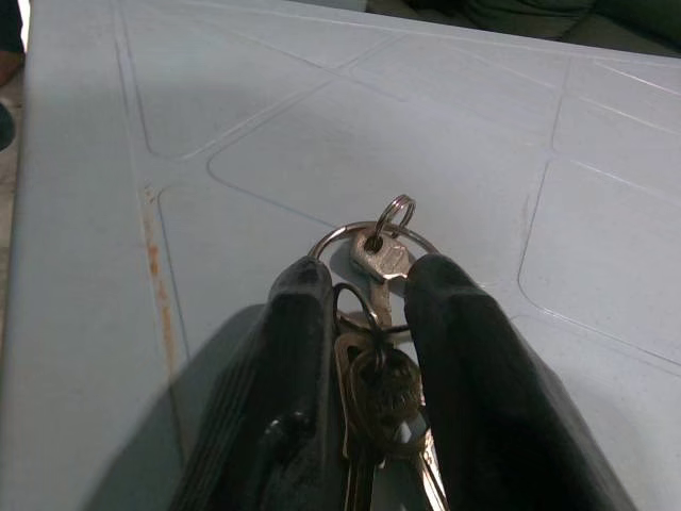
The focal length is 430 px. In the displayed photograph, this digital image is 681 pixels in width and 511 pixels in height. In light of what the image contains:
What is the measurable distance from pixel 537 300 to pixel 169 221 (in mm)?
111

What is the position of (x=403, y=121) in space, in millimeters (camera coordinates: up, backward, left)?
(58, -190, -28)

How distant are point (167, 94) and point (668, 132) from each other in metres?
0.282

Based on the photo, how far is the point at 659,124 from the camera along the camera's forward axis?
0.870ft

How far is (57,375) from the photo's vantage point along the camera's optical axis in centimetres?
8.5

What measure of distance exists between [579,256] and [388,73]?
13.1cm

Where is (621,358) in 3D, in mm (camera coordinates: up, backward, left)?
(-31, -123, -81)

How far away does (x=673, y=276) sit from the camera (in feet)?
0.501

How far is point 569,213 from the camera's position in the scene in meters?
0.165

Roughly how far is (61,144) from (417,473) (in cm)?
13.8

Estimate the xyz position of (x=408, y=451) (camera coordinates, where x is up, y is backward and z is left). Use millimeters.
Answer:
(-43, -92, -15)

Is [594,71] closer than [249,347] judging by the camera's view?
No

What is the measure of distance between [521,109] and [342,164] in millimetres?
126

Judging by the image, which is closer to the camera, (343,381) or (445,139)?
(343,381)

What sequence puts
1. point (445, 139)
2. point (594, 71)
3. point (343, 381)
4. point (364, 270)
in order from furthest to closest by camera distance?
1. point (594, 71)
2. point (445, 139)
3. point (364, 270)
4. point (343, 381)

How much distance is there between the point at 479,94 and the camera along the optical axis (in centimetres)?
22.6

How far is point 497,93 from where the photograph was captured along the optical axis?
233 mm

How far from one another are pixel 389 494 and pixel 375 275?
6.0cm

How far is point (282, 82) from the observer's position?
19.2 centimetres

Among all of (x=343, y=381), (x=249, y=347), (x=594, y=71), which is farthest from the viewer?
(x=594, y=71)

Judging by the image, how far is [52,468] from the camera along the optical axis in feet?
0.243

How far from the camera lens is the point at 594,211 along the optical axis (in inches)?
6.70

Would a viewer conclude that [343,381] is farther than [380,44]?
No
